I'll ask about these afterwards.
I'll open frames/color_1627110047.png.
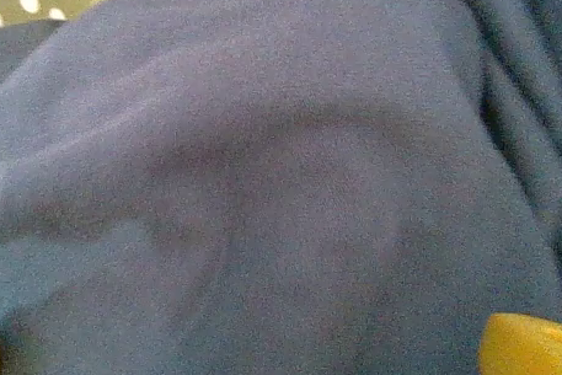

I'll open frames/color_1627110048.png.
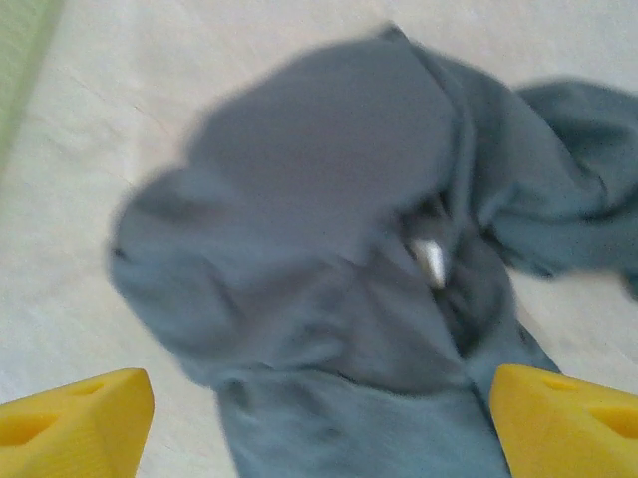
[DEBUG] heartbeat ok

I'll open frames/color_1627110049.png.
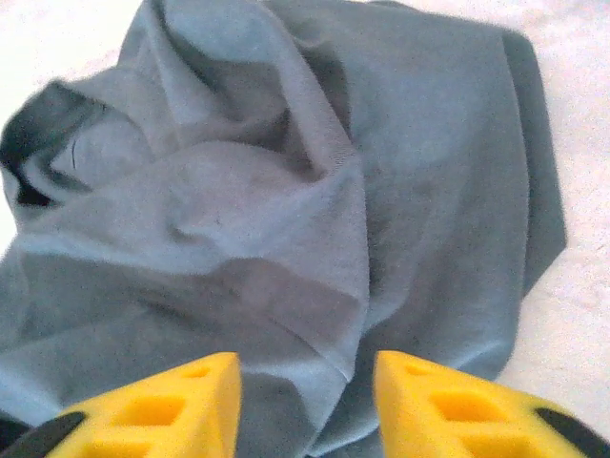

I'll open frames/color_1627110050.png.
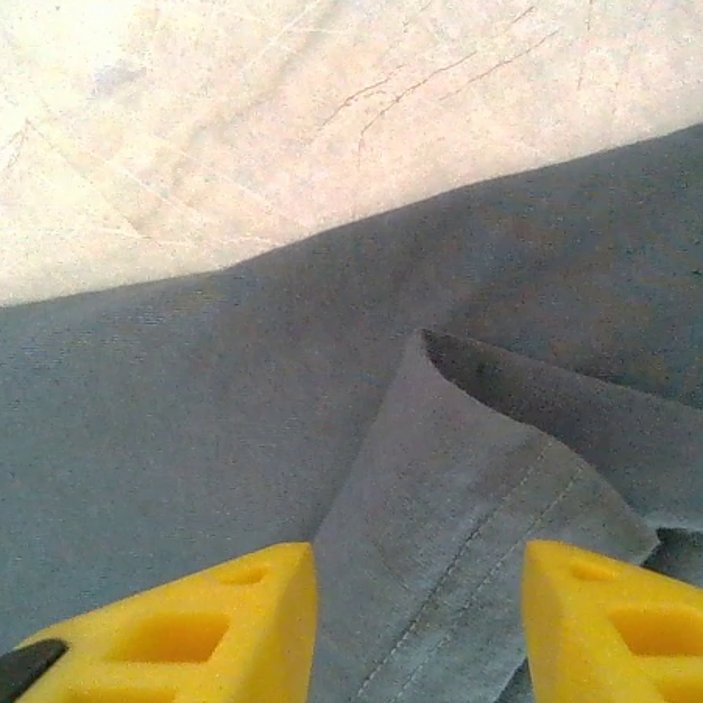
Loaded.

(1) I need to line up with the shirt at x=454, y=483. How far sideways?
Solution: From here, 0.8cm to the right.
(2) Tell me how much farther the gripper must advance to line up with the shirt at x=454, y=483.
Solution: Something like 2.9cm.
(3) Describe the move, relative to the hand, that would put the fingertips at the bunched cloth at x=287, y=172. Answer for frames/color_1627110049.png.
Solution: Go 0.8cm to the left, 2.4cm up and 8.7cm forward.
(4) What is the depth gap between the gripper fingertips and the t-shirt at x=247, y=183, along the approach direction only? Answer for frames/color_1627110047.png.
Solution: 1.1cm or so.
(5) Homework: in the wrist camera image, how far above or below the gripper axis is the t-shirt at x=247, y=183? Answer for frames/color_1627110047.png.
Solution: Target offset 2.9cm up.
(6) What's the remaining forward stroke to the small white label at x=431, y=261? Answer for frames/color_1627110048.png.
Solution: Close to 11.4cm.
